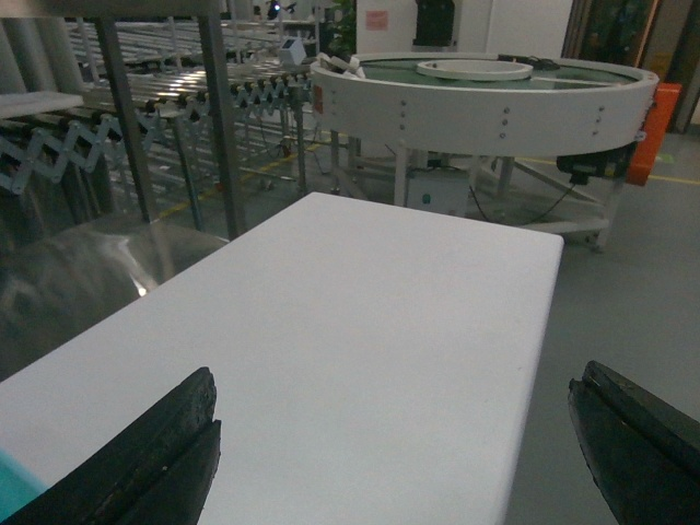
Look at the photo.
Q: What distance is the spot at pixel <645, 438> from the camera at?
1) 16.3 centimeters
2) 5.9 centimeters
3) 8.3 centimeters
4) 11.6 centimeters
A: 3)
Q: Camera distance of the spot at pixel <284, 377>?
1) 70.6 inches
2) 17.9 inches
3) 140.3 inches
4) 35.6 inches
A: 2)
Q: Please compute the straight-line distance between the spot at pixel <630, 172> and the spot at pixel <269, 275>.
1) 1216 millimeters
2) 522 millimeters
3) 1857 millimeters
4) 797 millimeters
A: 3)
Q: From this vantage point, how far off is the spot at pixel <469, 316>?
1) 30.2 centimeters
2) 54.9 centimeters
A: 2)
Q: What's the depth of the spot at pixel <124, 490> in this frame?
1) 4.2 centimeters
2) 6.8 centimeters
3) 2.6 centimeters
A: 2)
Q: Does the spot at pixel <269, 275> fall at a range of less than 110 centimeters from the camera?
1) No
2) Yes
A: 2)
